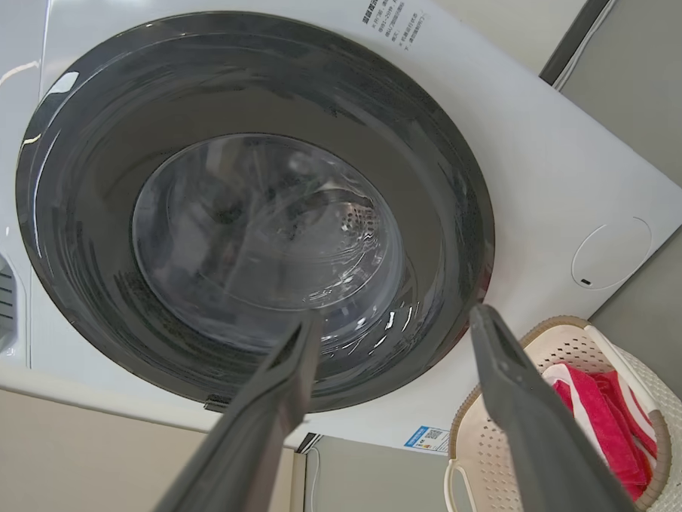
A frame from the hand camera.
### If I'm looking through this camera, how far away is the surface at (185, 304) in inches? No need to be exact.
Estimated at 20 inches.

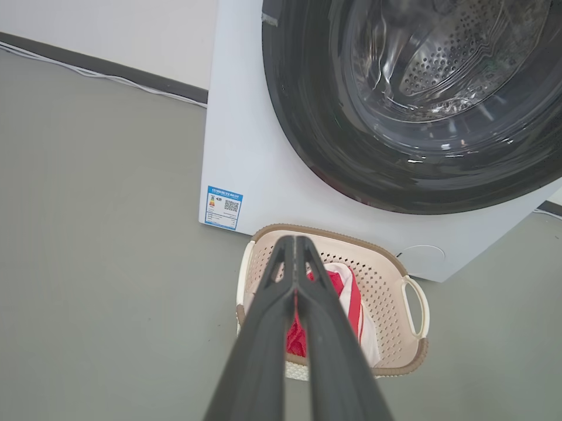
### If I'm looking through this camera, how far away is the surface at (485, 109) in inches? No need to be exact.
Estimated at 16 inches.

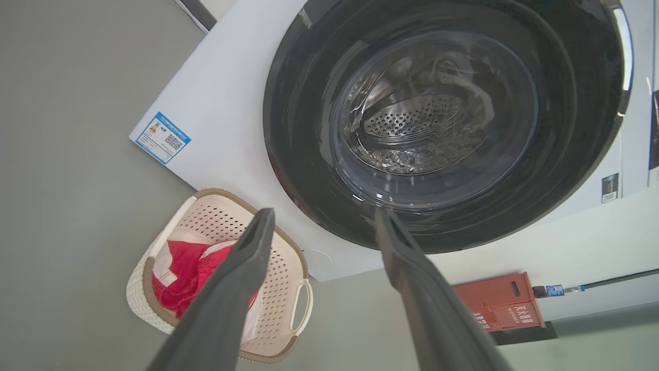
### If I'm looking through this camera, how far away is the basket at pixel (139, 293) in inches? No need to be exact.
Estimated at 13 inches.

